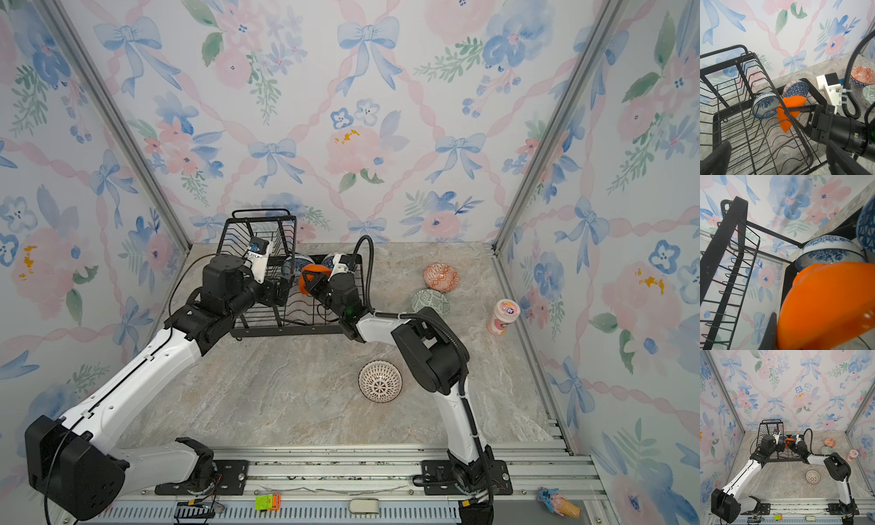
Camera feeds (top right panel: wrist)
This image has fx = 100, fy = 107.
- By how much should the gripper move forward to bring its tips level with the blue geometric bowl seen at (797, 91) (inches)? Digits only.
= 12
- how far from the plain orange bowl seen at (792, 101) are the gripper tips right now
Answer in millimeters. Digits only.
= 188
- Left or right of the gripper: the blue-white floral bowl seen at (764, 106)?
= left
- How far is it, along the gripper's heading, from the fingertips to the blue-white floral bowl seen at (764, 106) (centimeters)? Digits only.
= 29
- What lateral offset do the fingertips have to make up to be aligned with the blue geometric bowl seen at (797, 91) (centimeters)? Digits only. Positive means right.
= 8
